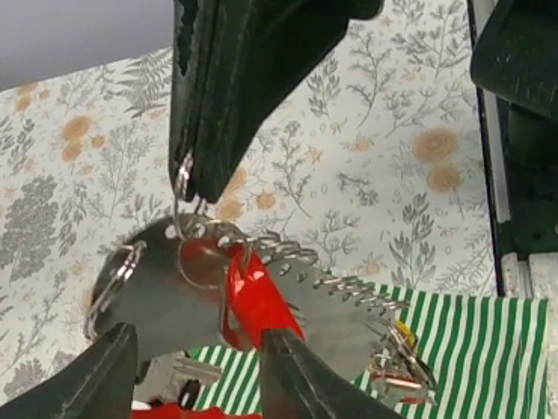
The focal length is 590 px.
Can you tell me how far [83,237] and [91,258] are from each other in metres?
0.035

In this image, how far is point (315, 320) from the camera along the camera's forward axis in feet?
0.639

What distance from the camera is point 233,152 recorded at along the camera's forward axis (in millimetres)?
146

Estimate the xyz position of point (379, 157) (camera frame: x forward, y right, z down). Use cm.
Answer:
(57.3, 9.2, -4.8)

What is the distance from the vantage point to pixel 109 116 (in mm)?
749

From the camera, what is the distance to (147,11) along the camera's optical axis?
2.669 feet

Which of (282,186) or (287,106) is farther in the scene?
(287,106)

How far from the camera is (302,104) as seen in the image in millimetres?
648

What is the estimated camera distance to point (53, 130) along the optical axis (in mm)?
772

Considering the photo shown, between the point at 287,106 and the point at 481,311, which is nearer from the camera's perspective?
the point at 481,311

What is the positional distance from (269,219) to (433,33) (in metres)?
0.267

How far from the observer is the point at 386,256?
506 mm

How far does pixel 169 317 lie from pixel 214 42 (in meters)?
0.076

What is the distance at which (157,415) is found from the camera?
0.575 feet

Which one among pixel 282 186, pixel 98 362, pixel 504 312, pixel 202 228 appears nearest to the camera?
pixel 98 362

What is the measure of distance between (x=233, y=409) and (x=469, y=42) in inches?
16.91

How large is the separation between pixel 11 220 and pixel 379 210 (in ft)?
1.453

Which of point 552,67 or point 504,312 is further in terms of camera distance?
point 504,312

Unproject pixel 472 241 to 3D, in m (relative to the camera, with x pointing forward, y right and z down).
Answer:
(0.491, 0.154, 0.027)

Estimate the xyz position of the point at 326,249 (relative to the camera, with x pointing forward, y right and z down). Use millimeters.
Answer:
(528, 41, 36)

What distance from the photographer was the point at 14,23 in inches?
33.01

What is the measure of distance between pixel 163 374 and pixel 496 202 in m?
0.393

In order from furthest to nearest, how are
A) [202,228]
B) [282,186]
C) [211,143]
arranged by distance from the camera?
[282,186], [202,228], [211,143]
